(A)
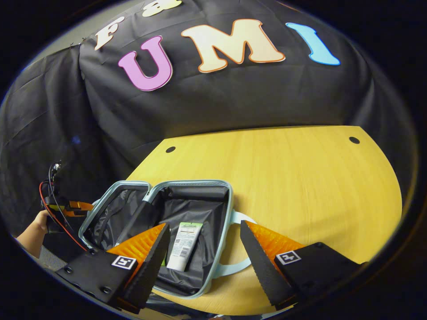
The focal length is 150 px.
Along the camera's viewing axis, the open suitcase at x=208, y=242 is 10.7 inches out.
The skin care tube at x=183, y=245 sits 10.3 inches from the camera.
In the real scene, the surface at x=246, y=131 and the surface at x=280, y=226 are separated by 18.4 inches, point to point.
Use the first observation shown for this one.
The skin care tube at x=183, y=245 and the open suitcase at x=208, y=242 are 2.3 inches apart.
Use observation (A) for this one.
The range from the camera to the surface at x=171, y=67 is 17.0 inches.
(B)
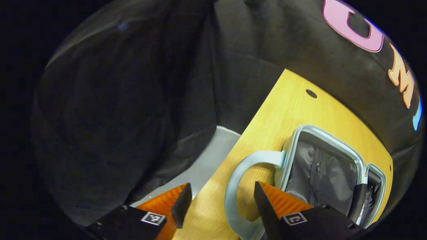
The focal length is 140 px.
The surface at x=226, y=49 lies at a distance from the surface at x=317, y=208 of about 26.3 inches.
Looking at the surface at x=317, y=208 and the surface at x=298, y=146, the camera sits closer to the surface at x=317, y=208.
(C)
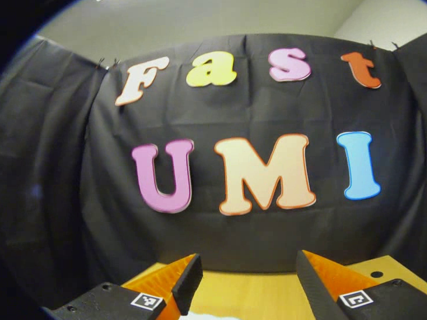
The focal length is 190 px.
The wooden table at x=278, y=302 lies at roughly 15.2 inches from the camera.
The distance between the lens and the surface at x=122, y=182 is 30.7 inches.
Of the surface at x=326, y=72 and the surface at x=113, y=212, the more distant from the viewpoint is the surface at x=113, y=212.
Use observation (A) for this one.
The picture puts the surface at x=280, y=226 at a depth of 10.3 inches.
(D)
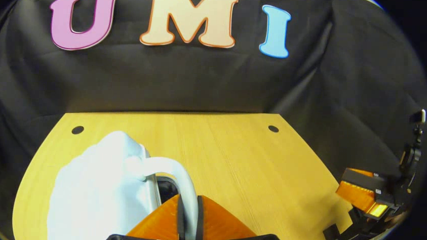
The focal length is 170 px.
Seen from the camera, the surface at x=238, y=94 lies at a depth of 27.7 inches.
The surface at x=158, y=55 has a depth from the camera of 19.7 inches.
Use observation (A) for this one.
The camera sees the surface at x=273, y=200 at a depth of 12.8 inches.
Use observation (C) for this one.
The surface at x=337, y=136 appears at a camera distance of 22.5 inches.
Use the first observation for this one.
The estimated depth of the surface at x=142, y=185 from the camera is 16.4 inches.
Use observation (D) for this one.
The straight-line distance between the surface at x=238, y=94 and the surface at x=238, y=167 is 14.7 inches.
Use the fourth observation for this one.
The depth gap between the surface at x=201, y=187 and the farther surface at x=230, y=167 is 3.3 inches.
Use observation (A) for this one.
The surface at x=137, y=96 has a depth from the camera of 21.0 inches.
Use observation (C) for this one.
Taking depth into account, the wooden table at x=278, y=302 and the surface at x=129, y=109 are 42.7 inches apart.
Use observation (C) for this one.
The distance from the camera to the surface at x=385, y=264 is 14.3 inches.
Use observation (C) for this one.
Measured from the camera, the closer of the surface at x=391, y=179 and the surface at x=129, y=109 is the surface at x=391, y=179.
